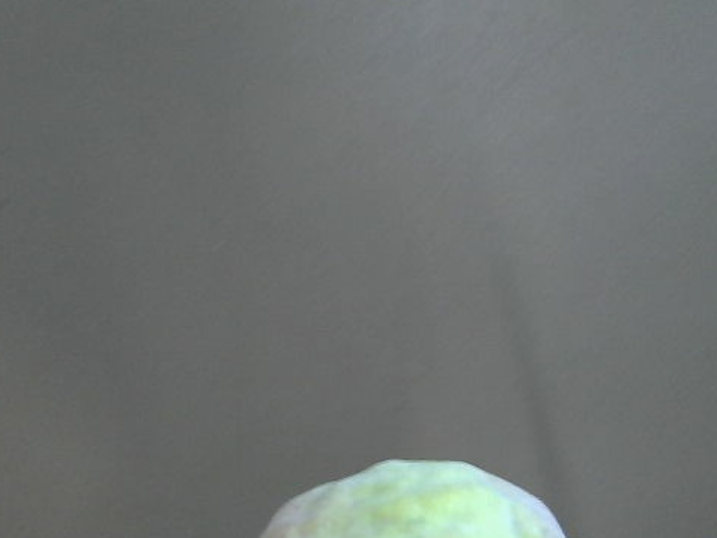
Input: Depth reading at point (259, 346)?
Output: 10.1 in
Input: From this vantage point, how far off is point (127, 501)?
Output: 9.9 in
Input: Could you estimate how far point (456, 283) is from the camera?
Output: 9.9 in
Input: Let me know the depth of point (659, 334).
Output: 9.6 in
